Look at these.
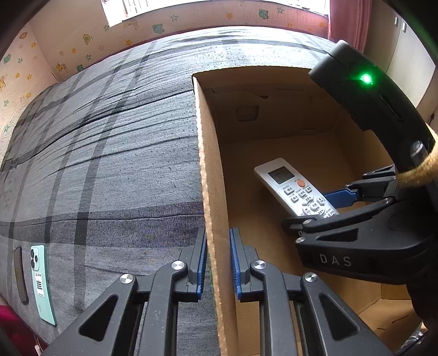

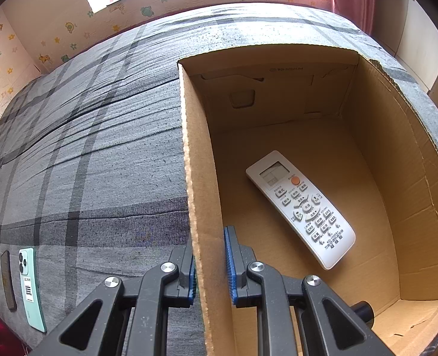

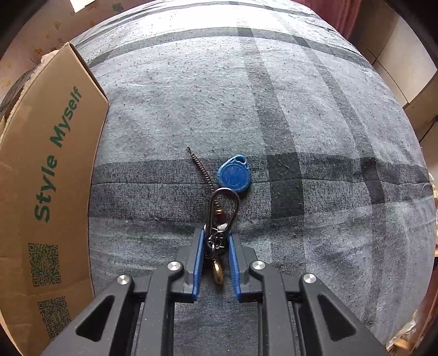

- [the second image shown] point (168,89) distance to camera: 11.9 inches
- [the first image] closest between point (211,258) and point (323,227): point (211,258)
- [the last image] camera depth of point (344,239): 4.4 inches
